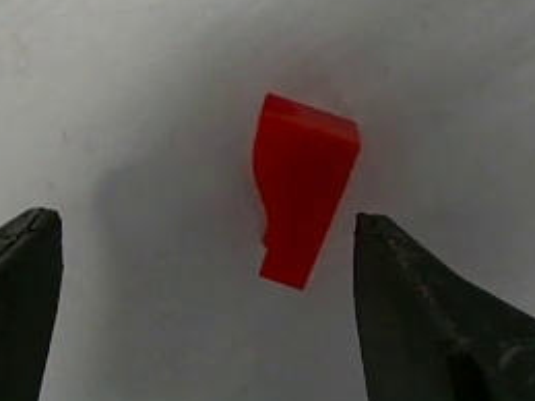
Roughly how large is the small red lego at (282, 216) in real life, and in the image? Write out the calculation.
True span: about 3.4 cm
Edges: (263, 275), (317, 111)
Apparent span = sqrt((317 - 263)^2 + (275 - 111)^2) = 173 px
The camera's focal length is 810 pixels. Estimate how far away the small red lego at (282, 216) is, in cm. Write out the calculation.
Depth = focal length * true span / apparent span = 810 * 3.4 / 173 = 15.9 cm
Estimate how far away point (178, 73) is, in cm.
16.4
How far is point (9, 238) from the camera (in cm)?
12.6
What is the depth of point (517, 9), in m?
0.15
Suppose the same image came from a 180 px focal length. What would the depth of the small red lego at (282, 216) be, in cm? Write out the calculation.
Depth = focal length * true span / apparent span = 180 * 3.4 / 173 = 3.5 cm
